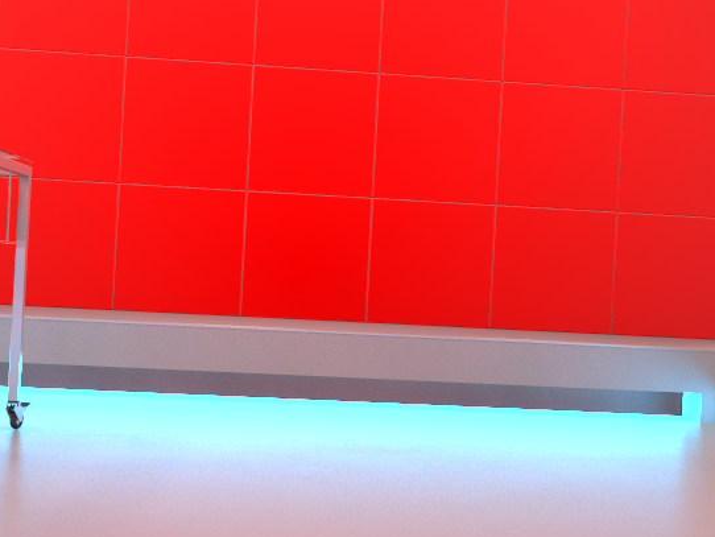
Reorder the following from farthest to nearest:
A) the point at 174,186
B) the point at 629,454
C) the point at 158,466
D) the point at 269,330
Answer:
the point at 174,186, the point at 269,330, the point at 629,454, the point at 158,466

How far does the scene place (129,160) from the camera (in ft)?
15.2

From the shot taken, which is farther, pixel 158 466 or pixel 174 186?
pixel 174 186

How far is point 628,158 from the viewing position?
4.73m

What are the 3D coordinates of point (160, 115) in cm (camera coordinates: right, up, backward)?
(-78, 60, -464)

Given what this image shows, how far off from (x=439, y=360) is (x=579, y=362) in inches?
18.6

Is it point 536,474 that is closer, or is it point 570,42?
point 536,474

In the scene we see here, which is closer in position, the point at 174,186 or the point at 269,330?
the point at 269,330

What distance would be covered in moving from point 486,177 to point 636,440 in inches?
62.5

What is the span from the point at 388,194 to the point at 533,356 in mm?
1085

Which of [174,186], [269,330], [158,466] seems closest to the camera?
[158,466]

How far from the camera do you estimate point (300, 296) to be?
467 cm

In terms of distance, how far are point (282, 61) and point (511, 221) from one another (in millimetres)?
1113

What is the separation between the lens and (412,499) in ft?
7.69

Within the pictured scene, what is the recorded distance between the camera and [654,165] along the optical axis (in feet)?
15.5

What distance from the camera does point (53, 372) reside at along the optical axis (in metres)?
4.03

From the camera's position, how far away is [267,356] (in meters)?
3.86

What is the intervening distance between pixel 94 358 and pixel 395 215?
4.62 feet

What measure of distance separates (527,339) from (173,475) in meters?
1.73

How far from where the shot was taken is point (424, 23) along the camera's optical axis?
185 inches

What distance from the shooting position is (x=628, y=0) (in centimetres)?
473

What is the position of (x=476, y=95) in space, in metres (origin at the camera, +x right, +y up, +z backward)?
(0.48, 0.70, -4.70)

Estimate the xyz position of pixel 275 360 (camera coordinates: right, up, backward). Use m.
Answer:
(-0.27, -0.30, -3.86)
